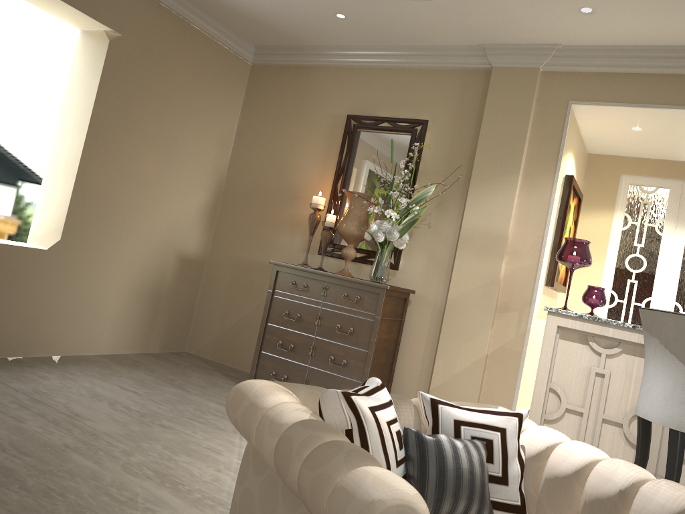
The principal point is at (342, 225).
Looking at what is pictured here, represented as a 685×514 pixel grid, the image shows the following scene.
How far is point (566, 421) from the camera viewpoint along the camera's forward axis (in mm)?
2829

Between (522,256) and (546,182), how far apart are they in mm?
455

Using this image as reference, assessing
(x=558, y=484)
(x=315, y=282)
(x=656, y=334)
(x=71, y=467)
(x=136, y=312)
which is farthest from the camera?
(x=136, y=312)

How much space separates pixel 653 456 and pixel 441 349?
4.02 ft

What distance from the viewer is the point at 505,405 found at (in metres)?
3.36

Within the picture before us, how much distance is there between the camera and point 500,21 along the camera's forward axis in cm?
332

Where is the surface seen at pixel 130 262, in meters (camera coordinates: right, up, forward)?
(-1.38, -0.24, 3.87)

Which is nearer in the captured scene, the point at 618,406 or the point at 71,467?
the point at 71,467

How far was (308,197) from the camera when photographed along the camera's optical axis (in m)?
4.19

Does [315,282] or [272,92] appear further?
[272,92]

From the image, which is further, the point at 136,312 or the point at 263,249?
the point at 263,249

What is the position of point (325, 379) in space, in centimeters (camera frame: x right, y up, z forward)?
(-10, -89, 341)

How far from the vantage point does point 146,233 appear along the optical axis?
3948 millimetres

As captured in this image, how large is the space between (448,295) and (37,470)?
233 centimetres

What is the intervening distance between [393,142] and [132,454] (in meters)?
2.14

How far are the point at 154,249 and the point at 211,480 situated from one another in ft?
7.22

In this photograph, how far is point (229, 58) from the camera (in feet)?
14.5

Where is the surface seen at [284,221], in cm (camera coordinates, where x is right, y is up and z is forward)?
(-41, 3, 425)

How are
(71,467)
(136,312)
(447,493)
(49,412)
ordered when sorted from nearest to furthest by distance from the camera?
(447,493)
(71,467)
(49,412)
(136,312)

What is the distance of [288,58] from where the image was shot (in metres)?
4.43

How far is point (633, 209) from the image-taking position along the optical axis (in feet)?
13.9

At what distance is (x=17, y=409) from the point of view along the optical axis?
8.04 ft

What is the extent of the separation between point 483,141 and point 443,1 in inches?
34.0
